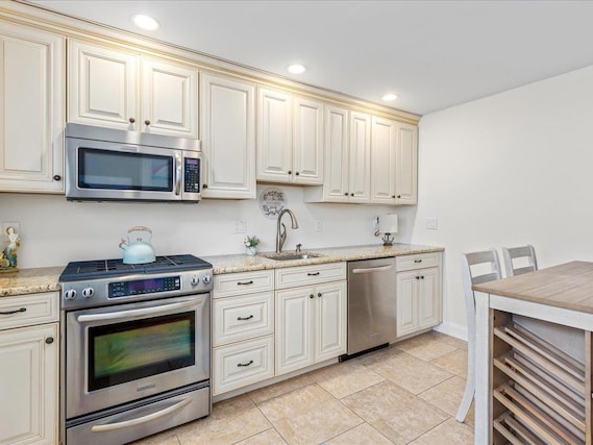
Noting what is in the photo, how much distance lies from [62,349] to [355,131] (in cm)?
285

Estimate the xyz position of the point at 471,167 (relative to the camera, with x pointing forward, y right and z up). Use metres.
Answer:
(3.20, 1.76, 0.56)

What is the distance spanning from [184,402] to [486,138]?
3.37 metres

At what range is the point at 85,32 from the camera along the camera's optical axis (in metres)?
1.82

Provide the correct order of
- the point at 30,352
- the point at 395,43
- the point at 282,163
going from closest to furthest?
1. the point at 30,352
2. the point at 395,43
3. the point at 282,163

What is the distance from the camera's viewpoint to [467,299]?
1.94 m

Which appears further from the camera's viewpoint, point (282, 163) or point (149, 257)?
point (282, 163)

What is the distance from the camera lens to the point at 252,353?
216 centimetres

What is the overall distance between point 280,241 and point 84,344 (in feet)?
5.58

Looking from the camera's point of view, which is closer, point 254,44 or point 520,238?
point 254,44

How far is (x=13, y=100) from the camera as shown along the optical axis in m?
1.66

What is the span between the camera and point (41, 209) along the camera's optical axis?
1948 mm

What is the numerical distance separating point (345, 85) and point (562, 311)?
89.3 inches

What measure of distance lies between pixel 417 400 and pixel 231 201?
6.72 ft

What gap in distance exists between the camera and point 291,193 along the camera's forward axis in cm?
306

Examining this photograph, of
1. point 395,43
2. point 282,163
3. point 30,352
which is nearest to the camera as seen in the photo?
point 30,352

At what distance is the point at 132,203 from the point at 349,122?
82.3 inches

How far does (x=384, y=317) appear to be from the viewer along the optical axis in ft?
9.50

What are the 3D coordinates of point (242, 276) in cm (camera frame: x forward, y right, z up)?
(211, -37, -37)

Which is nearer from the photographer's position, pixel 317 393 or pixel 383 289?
pixel 317 393

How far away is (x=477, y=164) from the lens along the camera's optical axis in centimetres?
315

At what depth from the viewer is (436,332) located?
345 cm

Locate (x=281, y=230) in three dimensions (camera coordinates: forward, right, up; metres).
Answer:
(2.96, -0.14, -0.08)
